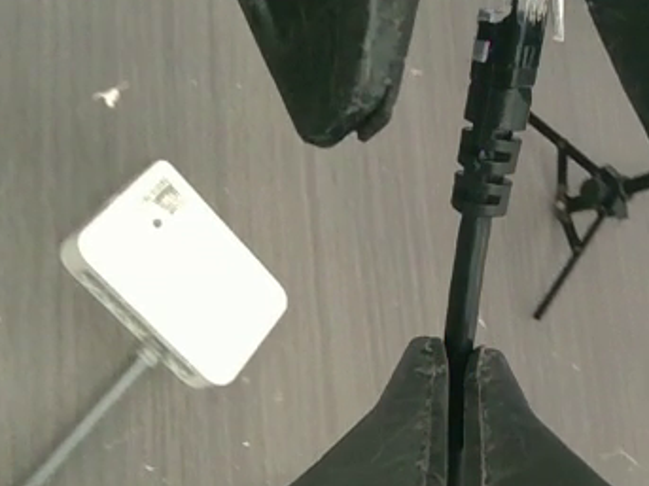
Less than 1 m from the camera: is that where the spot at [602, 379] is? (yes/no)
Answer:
Yes
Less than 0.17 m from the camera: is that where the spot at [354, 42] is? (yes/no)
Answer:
Yes
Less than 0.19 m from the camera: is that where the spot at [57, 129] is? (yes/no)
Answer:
No
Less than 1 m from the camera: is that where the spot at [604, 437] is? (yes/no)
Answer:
Yes
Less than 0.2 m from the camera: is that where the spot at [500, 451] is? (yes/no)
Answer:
Yes
